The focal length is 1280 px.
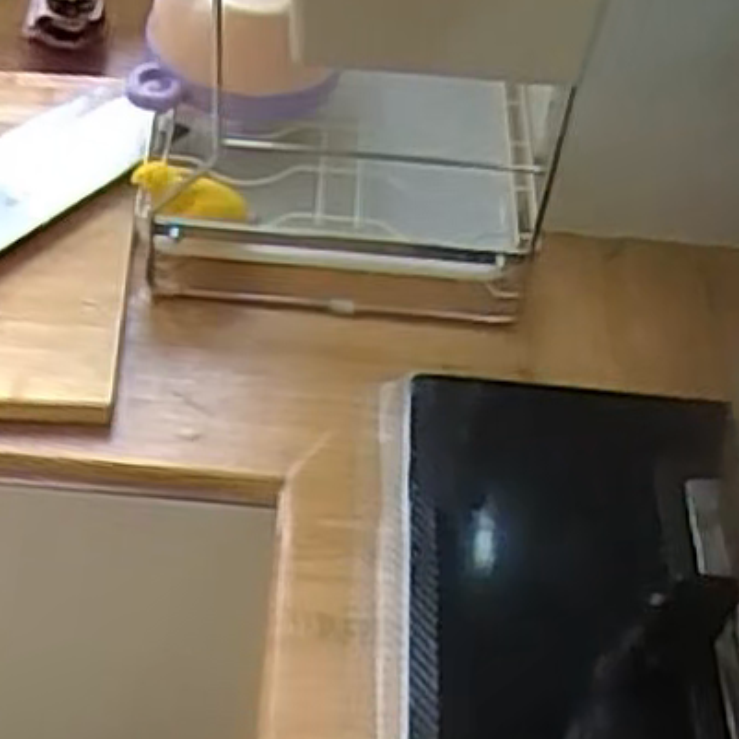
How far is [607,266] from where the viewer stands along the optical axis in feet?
2.725

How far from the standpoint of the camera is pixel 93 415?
715 millimetres

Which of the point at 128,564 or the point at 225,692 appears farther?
the point at 225,692

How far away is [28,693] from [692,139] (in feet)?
2.038

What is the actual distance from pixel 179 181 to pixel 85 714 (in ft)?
1.459

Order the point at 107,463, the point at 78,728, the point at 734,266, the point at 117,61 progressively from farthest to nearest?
the point at 78,728, the point at 117,61, the point at 734,266, the point at 107,463

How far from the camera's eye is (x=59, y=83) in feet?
2.885

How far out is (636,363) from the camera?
0.771 metres

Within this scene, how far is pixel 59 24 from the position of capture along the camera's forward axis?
2.899 feet

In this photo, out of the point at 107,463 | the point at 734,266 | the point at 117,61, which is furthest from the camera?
the point at 117,61

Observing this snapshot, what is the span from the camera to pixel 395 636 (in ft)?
2.128

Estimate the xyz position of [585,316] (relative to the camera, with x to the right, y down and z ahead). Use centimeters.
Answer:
(13.3, -3.4, 80.0)

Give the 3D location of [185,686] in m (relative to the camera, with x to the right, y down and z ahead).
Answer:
(-0.133, 0.226, 0.937)

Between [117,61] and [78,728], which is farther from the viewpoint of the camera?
[78,728]

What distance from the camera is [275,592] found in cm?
66.1

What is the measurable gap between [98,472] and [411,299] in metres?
0.219

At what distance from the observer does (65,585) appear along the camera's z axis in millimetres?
854

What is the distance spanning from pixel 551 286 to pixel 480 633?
579 mm

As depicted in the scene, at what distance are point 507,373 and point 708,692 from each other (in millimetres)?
209

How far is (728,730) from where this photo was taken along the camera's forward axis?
0.631 m

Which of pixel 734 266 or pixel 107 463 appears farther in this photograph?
pixel 734 266

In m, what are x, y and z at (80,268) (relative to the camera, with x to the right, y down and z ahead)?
(-0.173, -0.061, 0.756)

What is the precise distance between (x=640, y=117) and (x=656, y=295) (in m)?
0.128
